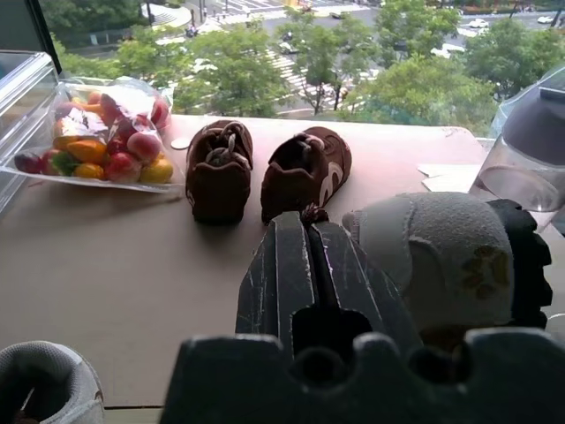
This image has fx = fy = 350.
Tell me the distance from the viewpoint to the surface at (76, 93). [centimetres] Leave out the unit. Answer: 40.4
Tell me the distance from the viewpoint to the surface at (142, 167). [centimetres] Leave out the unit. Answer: 38.5
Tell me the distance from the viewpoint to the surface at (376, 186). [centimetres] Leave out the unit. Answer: 43.3
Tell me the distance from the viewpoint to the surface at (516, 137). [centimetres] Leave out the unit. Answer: 25.7
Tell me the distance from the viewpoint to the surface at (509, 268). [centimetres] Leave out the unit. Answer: 12.7
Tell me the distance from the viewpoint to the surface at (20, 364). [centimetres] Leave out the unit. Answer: 17.3
